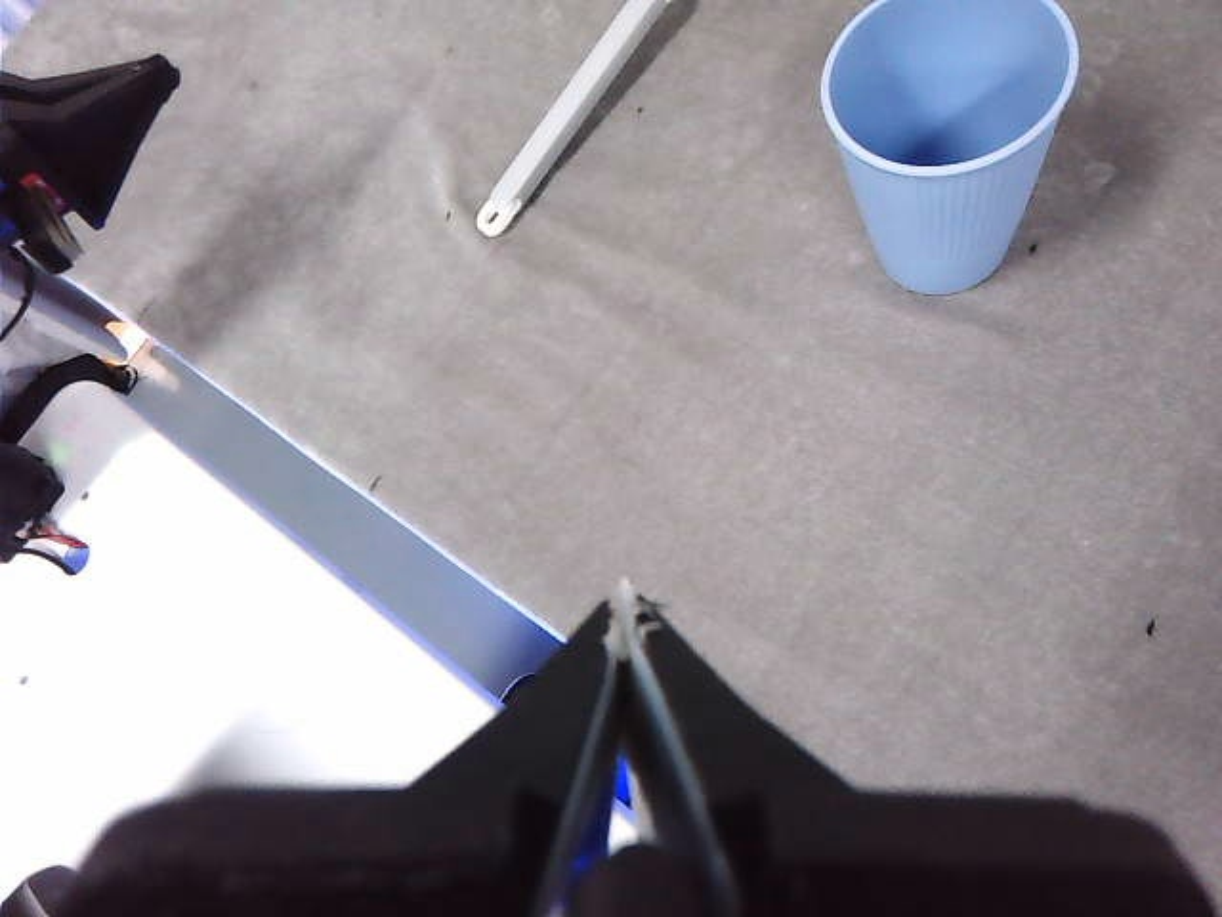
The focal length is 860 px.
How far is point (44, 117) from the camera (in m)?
0.387
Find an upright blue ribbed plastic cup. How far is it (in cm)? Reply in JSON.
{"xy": [946, 144], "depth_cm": 36.8}
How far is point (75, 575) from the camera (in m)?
0.485
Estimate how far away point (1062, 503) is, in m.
0.342
